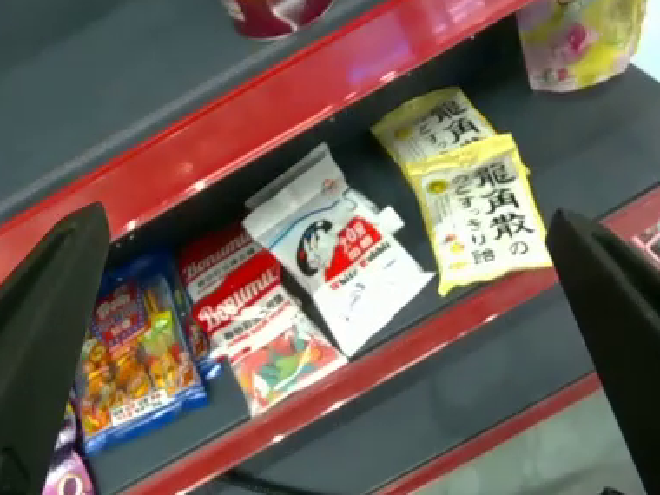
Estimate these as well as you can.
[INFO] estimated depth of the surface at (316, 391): 65.6cm
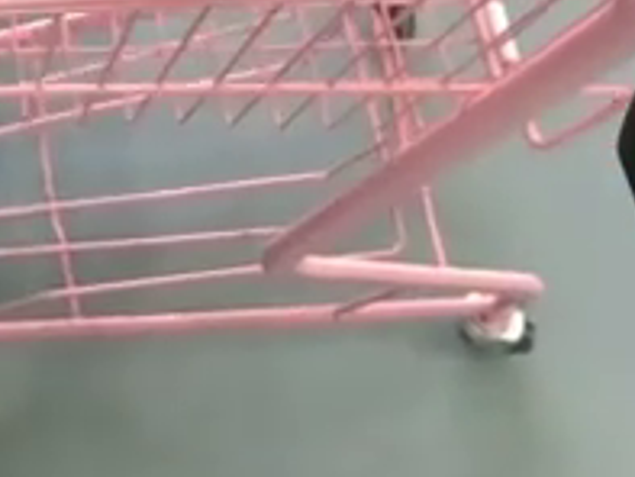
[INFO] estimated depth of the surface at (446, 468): 109.6cm
